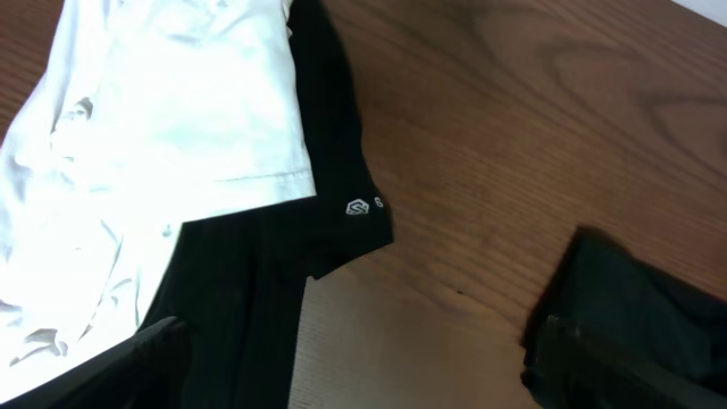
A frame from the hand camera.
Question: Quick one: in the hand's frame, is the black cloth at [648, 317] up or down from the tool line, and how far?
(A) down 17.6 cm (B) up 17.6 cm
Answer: (A)

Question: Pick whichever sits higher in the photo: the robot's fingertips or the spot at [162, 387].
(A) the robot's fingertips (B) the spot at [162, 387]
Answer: (A)

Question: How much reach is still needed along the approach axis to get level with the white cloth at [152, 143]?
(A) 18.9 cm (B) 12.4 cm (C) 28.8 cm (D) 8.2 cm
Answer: (A)

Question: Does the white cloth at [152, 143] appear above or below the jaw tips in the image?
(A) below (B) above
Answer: (B)

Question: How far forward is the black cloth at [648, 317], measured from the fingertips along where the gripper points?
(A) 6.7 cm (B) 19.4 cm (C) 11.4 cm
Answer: (B)

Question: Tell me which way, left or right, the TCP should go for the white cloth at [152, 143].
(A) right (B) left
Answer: (B)

